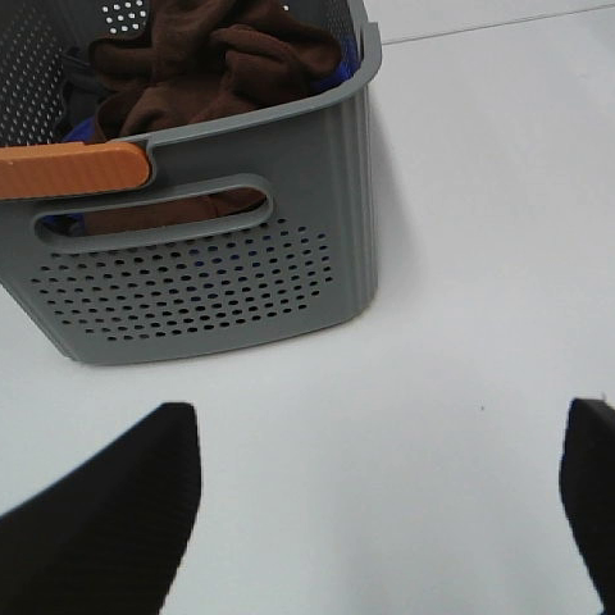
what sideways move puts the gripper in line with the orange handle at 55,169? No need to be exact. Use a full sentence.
The lateral shift required before the jaws line up with the orange handle at 55,169 is 142mm to the left.
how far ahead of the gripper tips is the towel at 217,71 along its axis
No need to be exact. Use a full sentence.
Depth-wise, along the approach, the towel at 217,71 lies in front of the fingers by 379mm.
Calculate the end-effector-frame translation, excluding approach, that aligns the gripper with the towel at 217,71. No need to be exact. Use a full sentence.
Lining up the fingers on the towel at 217,71 means moving them 111mm to the left and 50mm up.
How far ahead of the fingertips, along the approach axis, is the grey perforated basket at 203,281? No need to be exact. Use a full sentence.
To be level with the grey perforated basket at 203,281, the gripper must still advance 246mm.
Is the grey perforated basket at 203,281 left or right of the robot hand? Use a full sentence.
To bring the tool in line with the grey perforated basket at 203,281, nudge it left.
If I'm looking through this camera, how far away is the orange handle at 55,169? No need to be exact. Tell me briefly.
The scene depth at the orange handle at 55,169 is 285mm.
